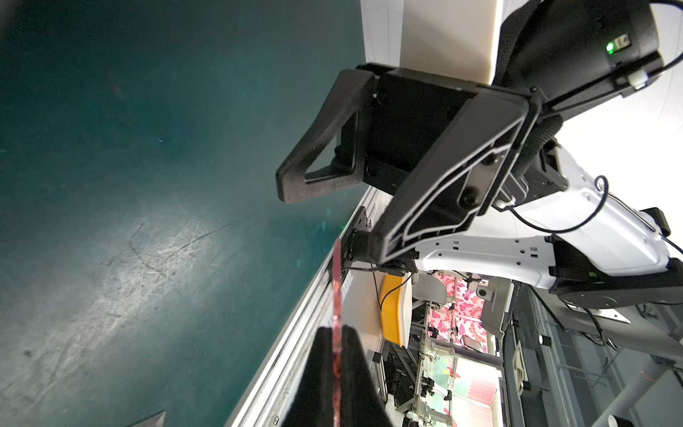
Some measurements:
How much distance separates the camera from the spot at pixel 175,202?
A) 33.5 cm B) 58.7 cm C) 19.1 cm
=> C
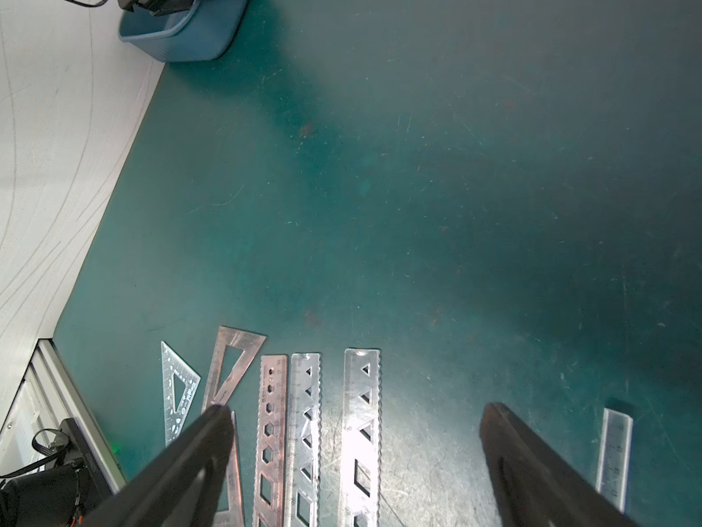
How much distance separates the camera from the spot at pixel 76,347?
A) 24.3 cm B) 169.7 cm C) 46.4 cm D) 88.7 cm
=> C
